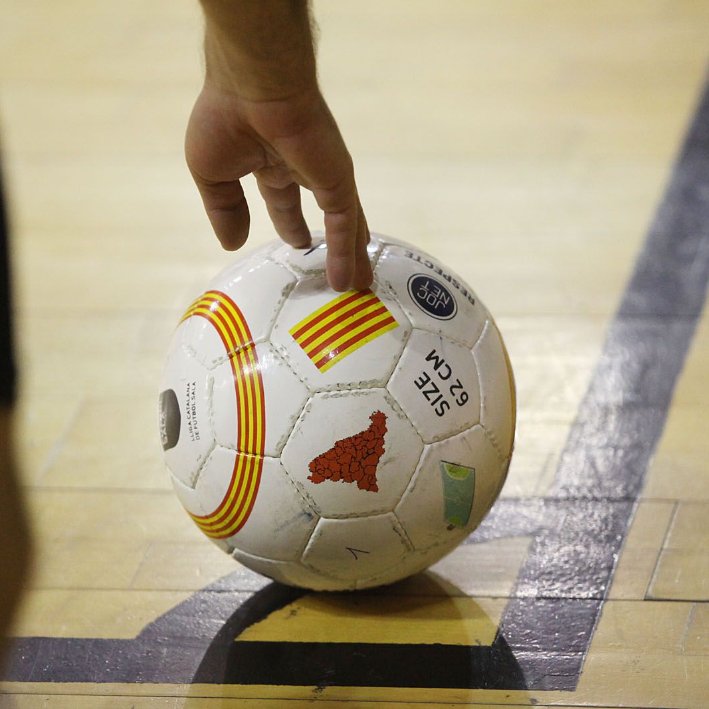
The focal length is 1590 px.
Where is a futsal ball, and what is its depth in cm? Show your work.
Pixel: (337, 416)
Endpoints: (161, 420), (512, 410)
Size in the image = √((512 − 161)² + (420 − 410)²) = 351 px
Actual size ≈ 19.7 cm
Distance from the camera = focal length × actual size / size in the image = 1590 × 19.7 / 351 = 89.2 cm
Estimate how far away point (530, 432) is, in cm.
114.2
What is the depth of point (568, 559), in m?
1.010
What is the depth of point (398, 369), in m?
0.877
